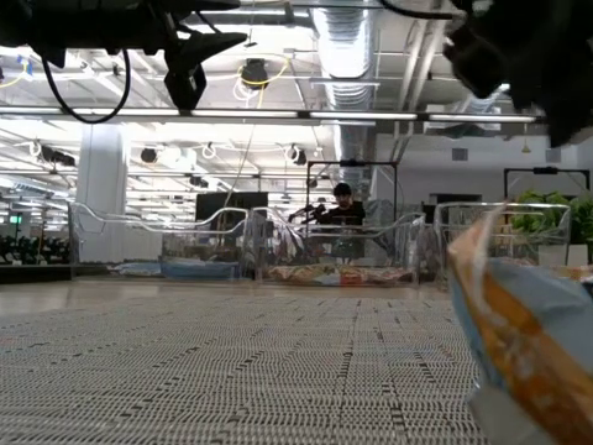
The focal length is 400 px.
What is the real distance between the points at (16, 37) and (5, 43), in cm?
1.9
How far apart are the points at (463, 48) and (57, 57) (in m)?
0.424
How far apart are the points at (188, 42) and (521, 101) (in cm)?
36.8
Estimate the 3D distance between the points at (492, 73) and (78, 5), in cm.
40.8
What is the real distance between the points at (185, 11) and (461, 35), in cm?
34.7
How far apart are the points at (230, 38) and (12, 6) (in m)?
0.207
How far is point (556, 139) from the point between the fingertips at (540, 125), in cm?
1.8
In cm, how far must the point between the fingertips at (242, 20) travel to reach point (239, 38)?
1.9
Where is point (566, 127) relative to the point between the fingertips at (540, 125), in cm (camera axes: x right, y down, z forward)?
2.0, 0.0, 0.7
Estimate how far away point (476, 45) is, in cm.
32.2
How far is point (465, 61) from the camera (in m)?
0.332
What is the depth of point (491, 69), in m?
0.337
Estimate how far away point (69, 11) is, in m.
0.405
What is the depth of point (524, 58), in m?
0.248
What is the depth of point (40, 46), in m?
0.412
